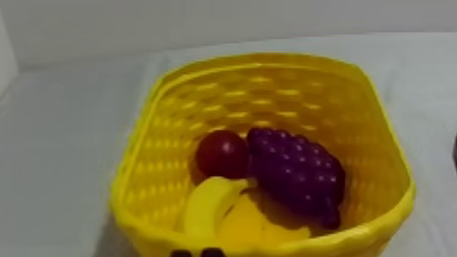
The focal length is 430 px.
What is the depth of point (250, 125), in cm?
41.9
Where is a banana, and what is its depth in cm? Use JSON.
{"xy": [209, 207], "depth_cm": 34.3}
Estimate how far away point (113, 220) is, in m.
0.404
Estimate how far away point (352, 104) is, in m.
0.354
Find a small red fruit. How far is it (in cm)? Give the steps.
Location: (221, 154)
Edge pixels: (195, 154), (248, 154)
Size in pixels = 248 - 195 = 53 px
Real size ≈ 4.9 cm
Depth = focal length * real size / size in pixels = 430 * 4.9 / 53 = 39.8 cm
